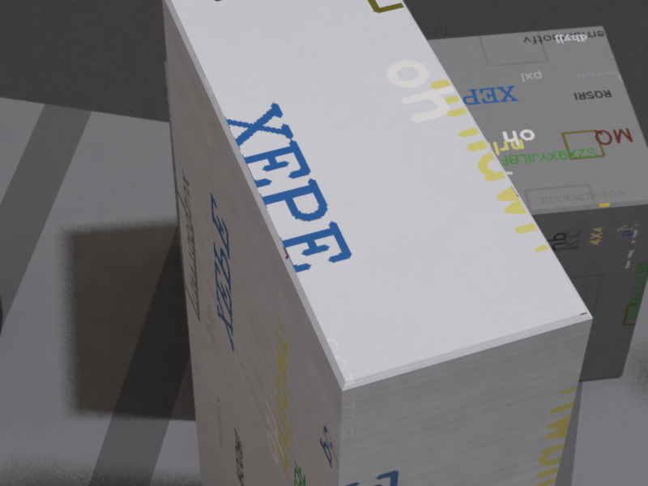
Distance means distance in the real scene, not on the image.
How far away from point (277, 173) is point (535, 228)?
0.132 feet

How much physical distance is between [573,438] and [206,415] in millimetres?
119

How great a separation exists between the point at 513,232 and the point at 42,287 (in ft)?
0.808

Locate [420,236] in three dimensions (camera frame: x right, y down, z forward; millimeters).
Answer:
(14, -1, 238)

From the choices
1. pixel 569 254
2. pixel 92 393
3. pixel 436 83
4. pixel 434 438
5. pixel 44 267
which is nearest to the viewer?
pixel 434 438

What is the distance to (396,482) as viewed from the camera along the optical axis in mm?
244

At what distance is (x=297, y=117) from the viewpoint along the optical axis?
254 millimetres

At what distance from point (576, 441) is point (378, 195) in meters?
0.202

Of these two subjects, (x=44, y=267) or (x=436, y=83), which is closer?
(x=436, y=83)

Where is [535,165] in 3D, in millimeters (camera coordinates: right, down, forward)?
(52, -19, 393)

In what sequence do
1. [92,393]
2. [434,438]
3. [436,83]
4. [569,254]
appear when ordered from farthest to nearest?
[92,393] → [569,254] → [436,83] → [434,438]

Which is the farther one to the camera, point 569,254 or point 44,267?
point 44,267

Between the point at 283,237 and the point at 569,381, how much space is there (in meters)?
0.048

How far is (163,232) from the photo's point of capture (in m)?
0.474

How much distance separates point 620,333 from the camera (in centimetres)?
42.5

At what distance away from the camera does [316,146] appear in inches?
9.85

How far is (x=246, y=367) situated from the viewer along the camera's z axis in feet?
0.948

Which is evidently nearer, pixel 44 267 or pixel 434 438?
pixel 434 438

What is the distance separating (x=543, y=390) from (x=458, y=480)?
2.2cm

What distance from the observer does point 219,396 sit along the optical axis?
0.328 meters

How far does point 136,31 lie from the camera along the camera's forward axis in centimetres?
154.2

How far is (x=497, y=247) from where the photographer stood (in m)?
0.237

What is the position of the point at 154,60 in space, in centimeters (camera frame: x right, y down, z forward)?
(-16.1, -17.3, 151.6)
